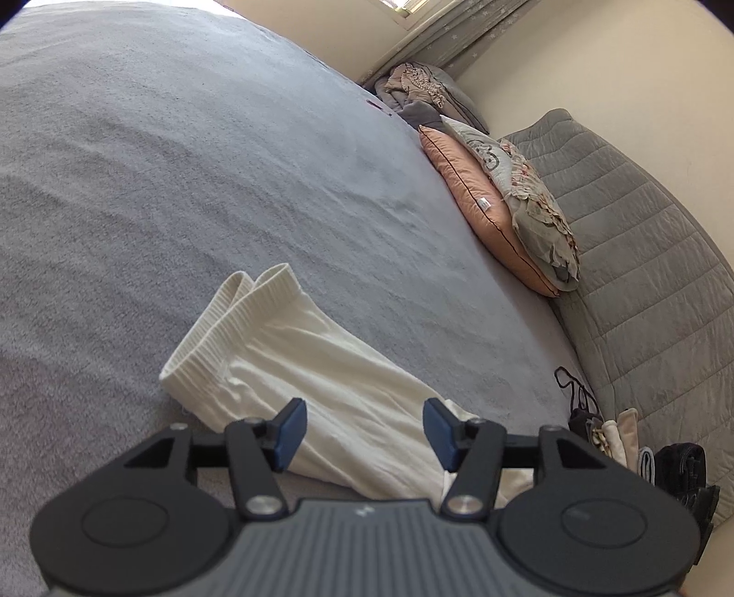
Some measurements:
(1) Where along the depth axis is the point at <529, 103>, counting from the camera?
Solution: 1538 millimetres.
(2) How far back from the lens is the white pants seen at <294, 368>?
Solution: 216 millimetres.
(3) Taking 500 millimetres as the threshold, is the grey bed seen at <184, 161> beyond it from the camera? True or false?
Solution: False.
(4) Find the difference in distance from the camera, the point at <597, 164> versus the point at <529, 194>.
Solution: 307 millimetres.
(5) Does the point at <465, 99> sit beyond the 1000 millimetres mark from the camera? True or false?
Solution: True.
